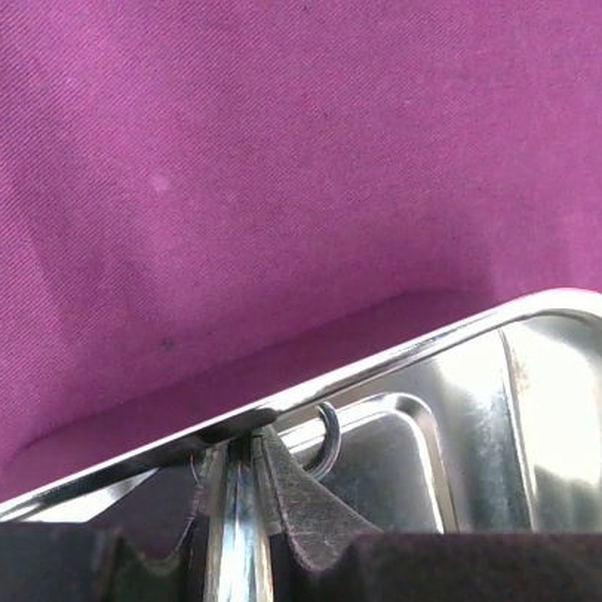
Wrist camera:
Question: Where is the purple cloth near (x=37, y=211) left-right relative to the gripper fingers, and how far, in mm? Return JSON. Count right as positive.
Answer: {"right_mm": -44}

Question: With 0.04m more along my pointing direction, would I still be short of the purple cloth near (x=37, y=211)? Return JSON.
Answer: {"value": false}

